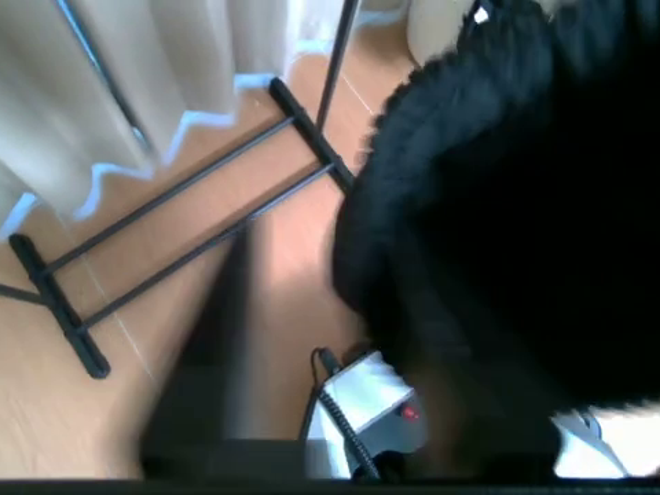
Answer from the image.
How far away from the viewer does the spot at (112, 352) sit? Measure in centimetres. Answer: The distance from the camera to the spot at (112, 352) is 105.2cm.
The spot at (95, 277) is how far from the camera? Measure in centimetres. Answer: The spot at (95, 277) sits 107.9cm from the camera.
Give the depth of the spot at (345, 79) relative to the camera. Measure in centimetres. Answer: Looking through the camera, the spot at (345, 79) is about 129.1cm away.
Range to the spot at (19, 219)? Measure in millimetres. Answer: The spot at (19, 219) sits 1078mm from the camera.
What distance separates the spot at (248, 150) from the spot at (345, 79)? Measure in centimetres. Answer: The distance from the spot at (248, 150) to the spot at (345, 79) is 35.4cm.
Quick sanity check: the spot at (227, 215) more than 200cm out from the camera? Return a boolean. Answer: false
